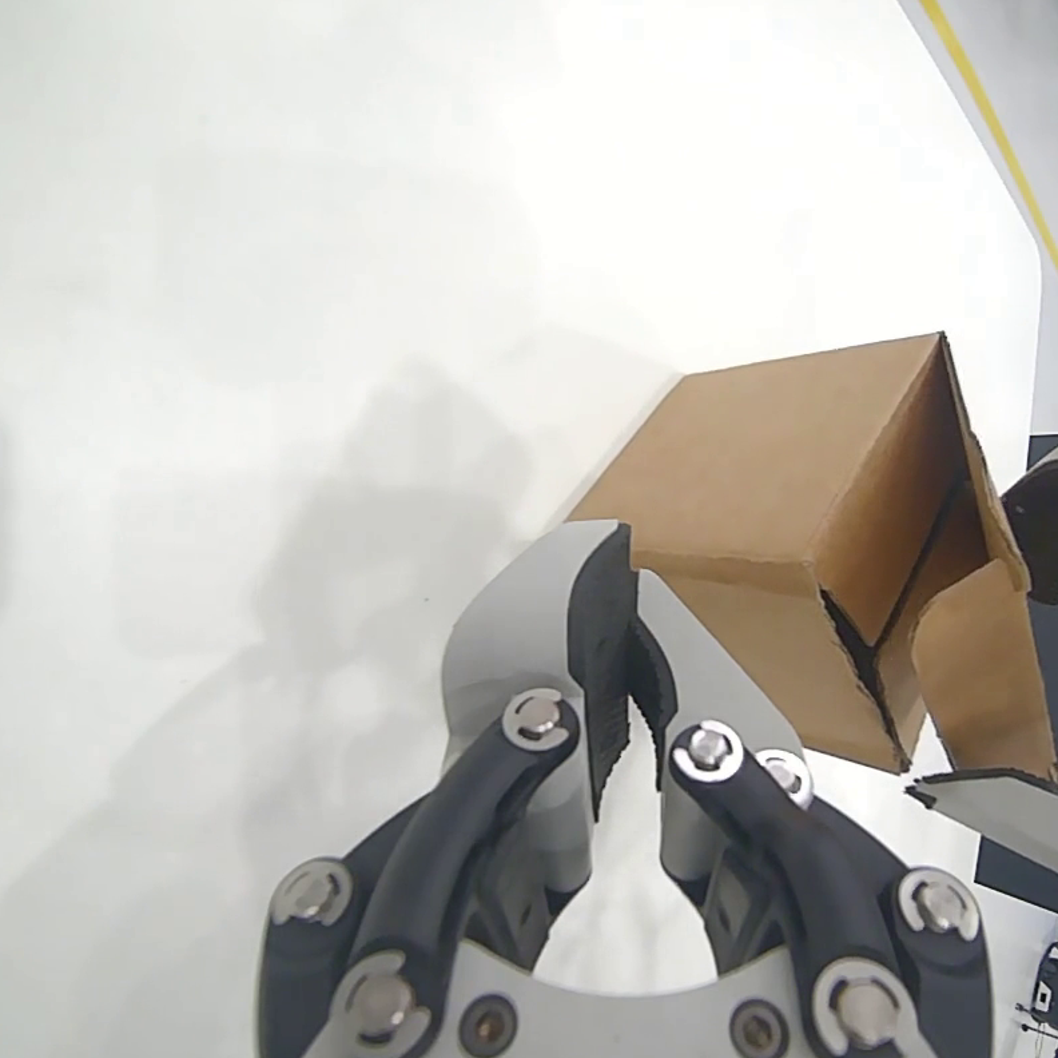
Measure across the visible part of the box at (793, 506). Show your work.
Physical size: about 10.9 cm
Edge pixels: (770, 361), (834, 753)
Size in pixels = sqrt((834 - 770)^2 + (753 - 361)^2) = 397 px
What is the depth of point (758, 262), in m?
0.232
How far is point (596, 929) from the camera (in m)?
0.201
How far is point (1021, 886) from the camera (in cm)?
97.8
